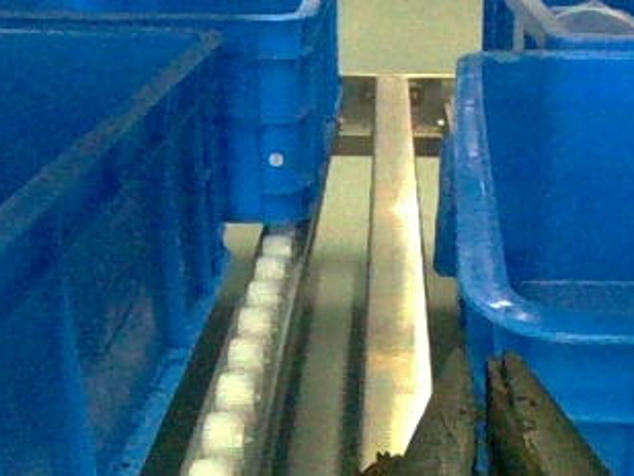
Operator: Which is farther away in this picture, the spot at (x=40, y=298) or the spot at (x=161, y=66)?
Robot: spot at (x=161, y=66)
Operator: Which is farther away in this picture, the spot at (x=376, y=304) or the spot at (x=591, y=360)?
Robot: spot at (x=376, y=304)
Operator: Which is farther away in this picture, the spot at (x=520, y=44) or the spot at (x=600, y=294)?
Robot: spot at (x=520, y=44)
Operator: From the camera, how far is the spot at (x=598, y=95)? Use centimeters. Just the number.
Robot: 49.5
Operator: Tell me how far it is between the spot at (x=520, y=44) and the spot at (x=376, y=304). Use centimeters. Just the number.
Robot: 24.7
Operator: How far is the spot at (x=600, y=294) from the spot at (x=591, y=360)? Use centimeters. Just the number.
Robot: 34.0
